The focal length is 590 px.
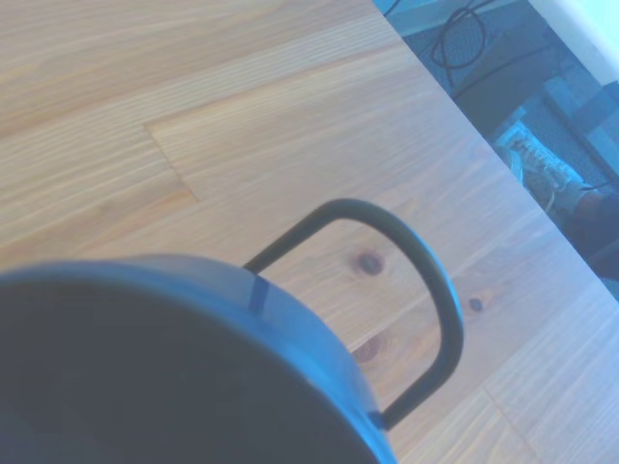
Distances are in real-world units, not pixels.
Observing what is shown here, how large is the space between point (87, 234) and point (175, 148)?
6.0 cm

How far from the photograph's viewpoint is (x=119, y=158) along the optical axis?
265 millimetres

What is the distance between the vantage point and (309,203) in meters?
0.292

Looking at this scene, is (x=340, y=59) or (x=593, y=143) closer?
(x=340, y=59)

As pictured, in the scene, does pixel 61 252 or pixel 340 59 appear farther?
pixel 340 59

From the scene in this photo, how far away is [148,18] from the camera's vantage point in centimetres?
30.8

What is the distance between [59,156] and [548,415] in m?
0.252

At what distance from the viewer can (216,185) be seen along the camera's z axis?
27.7 cm

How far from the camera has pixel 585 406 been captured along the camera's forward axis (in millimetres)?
297

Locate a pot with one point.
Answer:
[426,280]

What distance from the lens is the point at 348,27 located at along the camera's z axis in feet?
1.197

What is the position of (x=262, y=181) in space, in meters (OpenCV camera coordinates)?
(-0.022, -0.026, 0.288)

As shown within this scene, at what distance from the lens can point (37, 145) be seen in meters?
0.253

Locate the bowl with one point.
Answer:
(164, 367)

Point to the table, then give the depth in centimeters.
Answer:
(145, 116), 28.0 centimeters

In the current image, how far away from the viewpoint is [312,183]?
0.298 metres

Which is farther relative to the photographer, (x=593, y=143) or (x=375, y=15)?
(x=593, y=143)

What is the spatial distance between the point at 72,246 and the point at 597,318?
0.888ft

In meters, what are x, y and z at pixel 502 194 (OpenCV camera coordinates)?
(0.113, -0.023, 0.346)

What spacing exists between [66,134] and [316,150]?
0.120 meters
